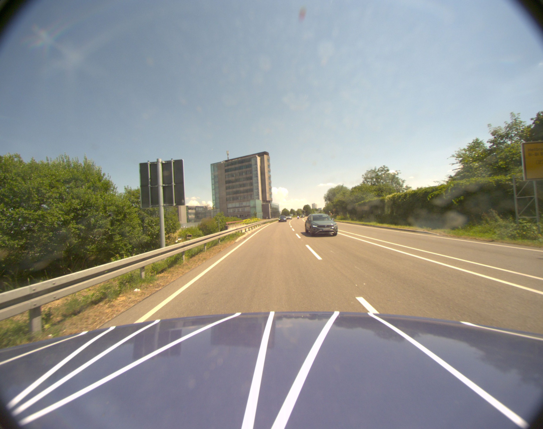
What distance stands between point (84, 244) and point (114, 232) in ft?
8.43

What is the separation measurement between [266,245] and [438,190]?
1349cm

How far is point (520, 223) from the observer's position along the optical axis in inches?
374

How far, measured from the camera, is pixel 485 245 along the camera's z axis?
28.0 ft

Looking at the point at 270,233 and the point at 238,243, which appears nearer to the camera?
the point at 238,243

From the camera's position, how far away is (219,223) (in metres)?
38.6

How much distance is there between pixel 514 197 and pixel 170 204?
17.1 metres

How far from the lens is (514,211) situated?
11.2 m

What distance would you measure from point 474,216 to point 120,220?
23.7m

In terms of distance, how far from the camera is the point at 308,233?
578 inches

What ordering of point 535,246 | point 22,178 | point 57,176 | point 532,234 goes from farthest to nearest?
point 57,176 → point 22,178 → point 532,234 → point 535,246

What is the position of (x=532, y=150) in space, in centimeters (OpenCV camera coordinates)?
(1180, -297, 865)

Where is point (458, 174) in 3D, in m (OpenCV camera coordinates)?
(16.82, -3.80, 17.29)

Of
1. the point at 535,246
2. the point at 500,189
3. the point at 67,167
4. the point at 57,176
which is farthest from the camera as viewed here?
the point at 67,167

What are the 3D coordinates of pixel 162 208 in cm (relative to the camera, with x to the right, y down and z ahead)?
(-465, -36, 803)

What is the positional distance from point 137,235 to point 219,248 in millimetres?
10140

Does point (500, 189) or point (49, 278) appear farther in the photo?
point (49, 278)

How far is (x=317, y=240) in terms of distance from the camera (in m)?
11.9

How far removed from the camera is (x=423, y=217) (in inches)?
629

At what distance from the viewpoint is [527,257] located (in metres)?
6.29

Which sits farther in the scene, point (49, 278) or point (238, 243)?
point (49, 278)

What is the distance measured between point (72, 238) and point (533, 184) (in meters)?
26.1

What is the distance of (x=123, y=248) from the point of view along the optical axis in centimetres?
1791
